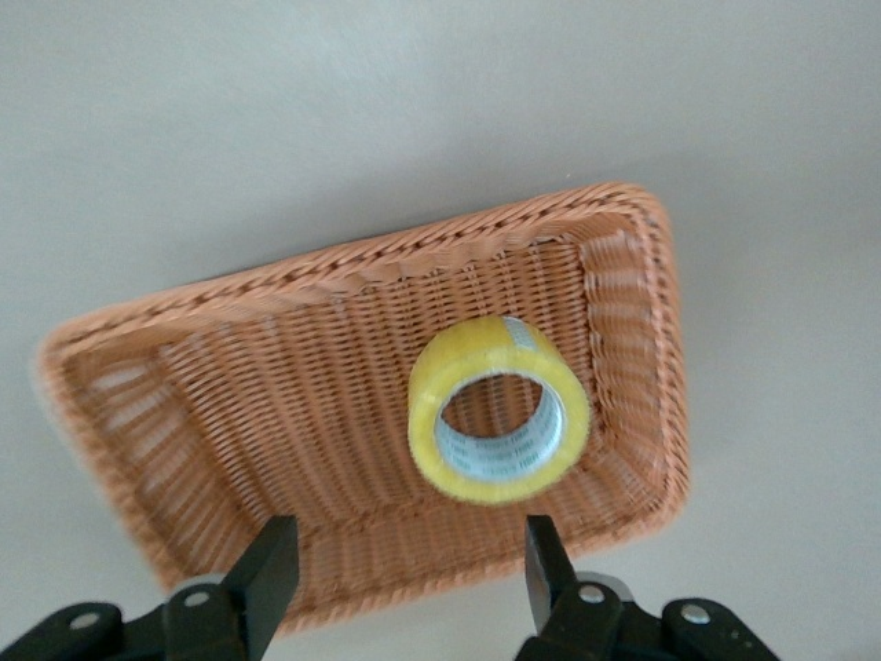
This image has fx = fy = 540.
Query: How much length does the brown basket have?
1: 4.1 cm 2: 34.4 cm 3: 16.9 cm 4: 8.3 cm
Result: 2: 34.4 cm
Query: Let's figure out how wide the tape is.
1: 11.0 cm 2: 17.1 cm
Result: 1: 11.0 cm
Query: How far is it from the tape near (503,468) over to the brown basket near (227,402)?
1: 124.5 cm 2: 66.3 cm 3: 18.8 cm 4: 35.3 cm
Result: 3: 18.8 cm
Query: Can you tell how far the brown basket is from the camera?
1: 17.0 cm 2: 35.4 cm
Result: 2: 35.4 cm
